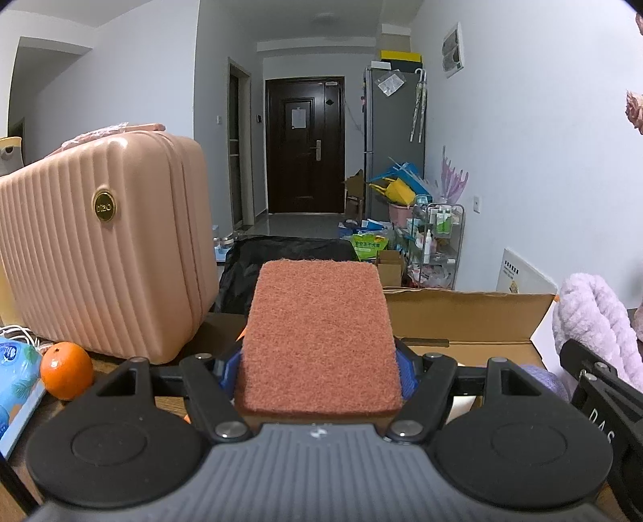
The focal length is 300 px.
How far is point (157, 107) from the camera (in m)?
2.062
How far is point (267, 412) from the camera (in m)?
0.098
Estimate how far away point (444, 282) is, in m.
1.876
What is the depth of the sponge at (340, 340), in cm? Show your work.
Real size ≈ 6.4 cm
Opposite edges: (243, 337), (394, 342)
Size in pixels = √((394 - 243)² + (342 - 337)²) = 151 px
Distance = focal length · real size / size in pixels = 300 · 6.4 / 151 = 12.7 cm
